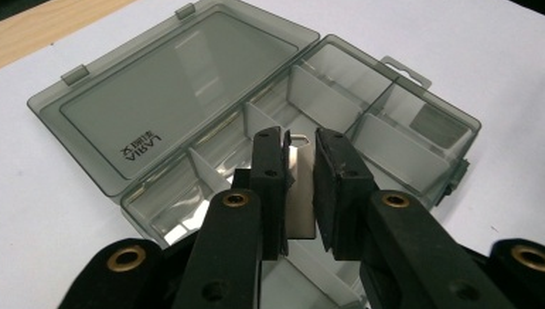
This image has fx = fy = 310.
What's the length of the vector from the small pale divider plate @ 302,197 to point 87,67? Roughly is fine.
=> 25 centimeters
Am I right that point 87,67 is closer to the camera than the small pale divider plate @ 302,197, or not? Yes or no?
=> no
the depth at point 293,72? Roughly is fine.
=> 23 centimeters
